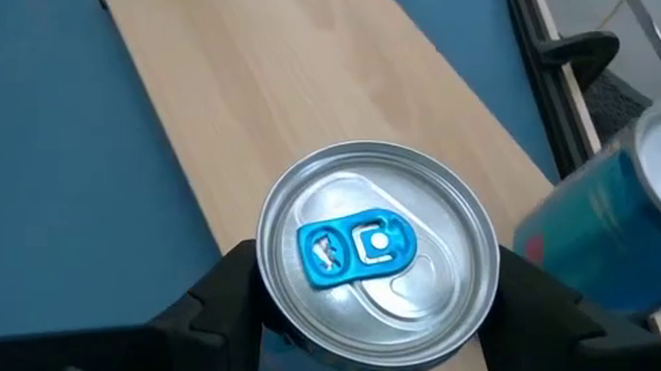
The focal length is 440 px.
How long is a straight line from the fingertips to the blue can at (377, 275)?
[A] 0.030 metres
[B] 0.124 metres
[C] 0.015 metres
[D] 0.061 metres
C
